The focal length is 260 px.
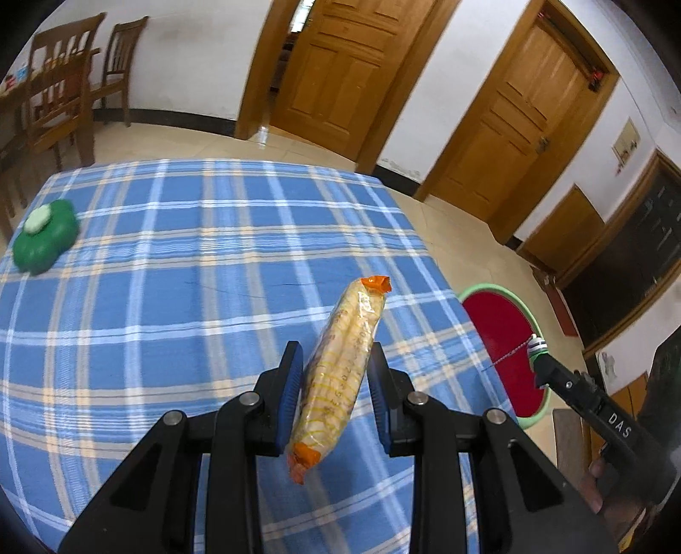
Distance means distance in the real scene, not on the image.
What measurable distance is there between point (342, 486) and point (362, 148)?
1.926 m

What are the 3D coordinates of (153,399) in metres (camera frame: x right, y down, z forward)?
(-0.122, 0.077, 0.129)

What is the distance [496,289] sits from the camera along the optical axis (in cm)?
39.4

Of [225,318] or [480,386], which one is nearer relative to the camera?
[225,318]

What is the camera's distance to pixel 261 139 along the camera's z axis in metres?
1.603

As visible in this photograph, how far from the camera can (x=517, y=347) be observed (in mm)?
411

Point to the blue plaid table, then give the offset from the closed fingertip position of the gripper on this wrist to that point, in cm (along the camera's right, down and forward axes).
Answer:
(170, 277), offset (-14.0, -3.9, 5.8)

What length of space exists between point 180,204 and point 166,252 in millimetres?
73

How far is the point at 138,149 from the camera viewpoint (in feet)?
3.741

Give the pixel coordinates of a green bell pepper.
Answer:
(44, 238)

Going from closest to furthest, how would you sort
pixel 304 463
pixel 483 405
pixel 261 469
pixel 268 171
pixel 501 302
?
pixel 304 463
pixel 261 469
pixel 483 405
pixel 268 171
pixel 501 302

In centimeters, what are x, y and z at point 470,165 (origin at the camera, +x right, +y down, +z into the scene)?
(105.0, -91.4, 172.7)

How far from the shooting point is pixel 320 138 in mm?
1765

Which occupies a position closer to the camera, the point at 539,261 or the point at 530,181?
the point at 530,181

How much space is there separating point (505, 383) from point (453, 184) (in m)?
1.861

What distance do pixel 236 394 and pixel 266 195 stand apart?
23.0 centimetres

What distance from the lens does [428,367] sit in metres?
0.221

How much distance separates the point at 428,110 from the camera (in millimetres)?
1288

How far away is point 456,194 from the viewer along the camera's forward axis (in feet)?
6.358
